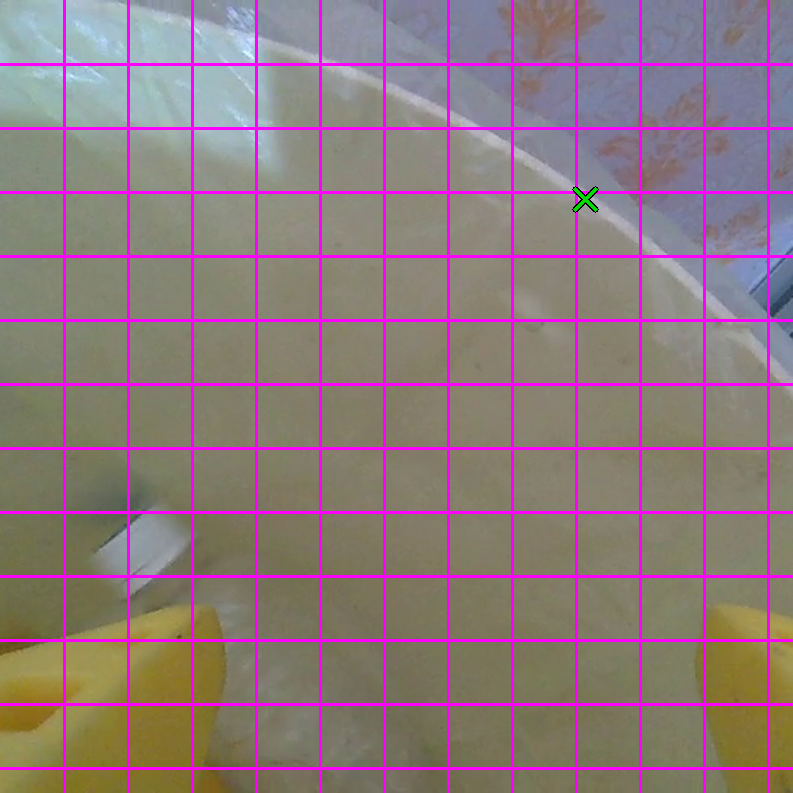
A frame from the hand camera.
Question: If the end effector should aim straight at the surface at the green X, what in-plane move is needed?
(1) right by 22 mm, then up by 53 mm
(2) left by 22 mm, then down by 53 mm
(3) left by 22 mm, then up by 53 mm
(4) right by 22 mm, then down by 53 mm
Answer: 1

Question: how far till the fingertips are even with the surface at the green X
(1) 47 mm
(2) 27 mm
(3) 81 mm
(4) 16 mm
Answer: 1

